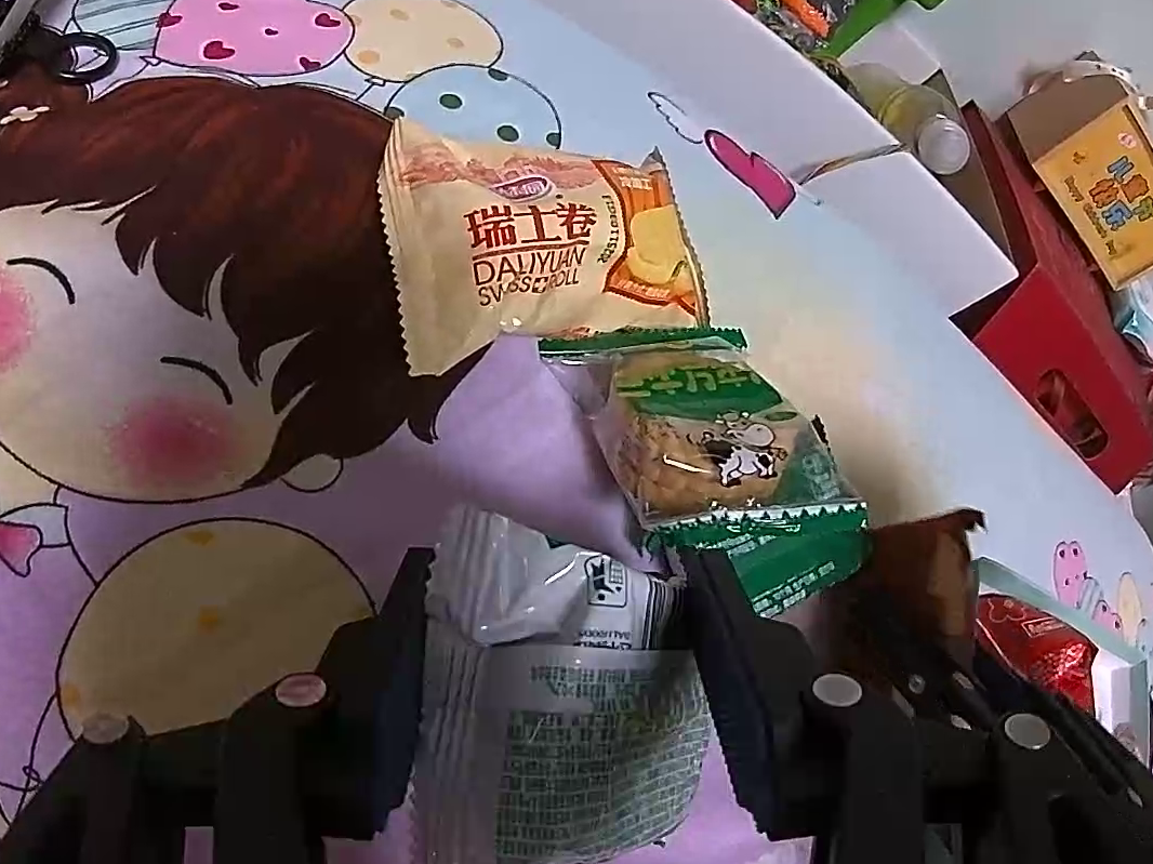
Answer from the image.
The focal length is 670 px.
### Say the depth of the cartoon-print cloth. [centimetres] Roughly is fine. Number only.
11

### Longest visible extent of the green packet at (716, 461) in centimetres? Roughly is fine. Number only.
9

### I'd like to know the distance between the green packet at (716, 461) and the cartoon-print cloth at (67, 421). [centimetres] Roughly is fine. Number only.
14

